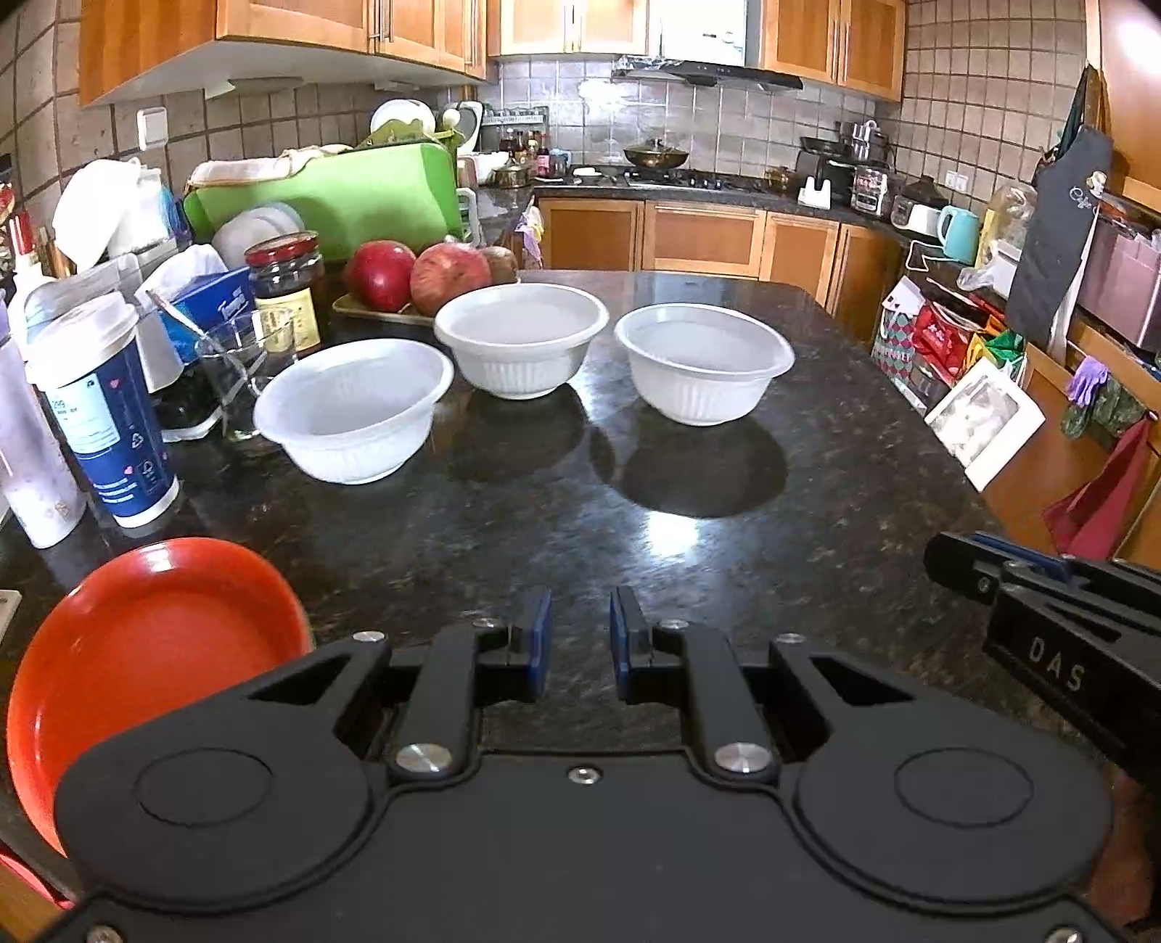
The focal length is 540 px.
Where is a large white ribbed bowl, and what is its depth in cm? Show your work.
Pixel: (546, 348)
Edge pixels: (440, 341), (590, 341)
Size in pixels = 590 - 440 = 150 px
Physical size ≈ 10.8 cm
Depth = focal length × physical size / size in pixels = 540 × 10.8 / 150 = 38.9 cm
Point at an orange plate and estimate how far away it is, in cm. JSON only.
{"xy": [179, 620], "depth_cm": 22.8}
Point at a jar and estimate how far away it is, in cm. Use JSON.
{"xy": [288, 276], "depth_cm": 38.3}
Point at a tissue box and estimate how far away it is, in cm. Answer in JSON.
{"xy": [211, 299], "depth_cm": 37.8}
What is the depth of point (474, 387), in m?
0.440
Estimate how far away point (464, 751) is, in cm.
6.1
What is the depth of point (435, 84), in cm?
209.0
